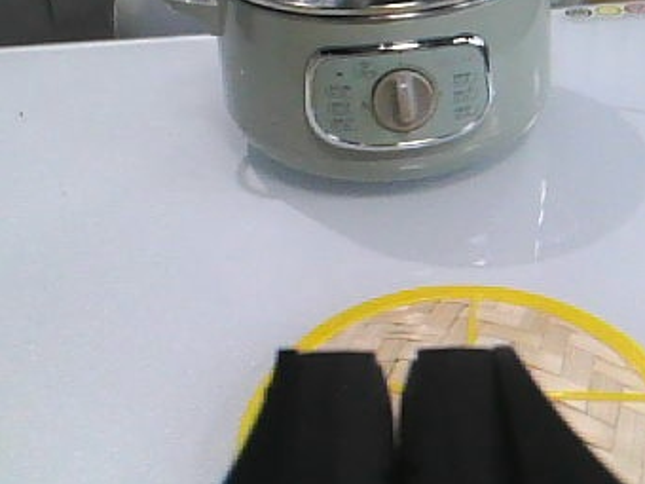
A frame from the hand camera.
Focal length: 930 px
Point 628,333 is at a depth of 51.9 cm.
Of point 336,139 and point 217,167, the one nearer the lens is point 336,139.
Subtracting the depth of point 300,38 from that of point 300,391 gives -46.7 cm.
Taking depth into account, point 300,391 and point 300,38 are 48.9 cm apart.
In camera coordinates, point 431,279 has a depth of 57.1 cm.
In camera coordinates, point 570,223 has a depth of 60.1 cm.
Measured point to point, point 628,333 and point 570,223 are 10.4 cm apart.
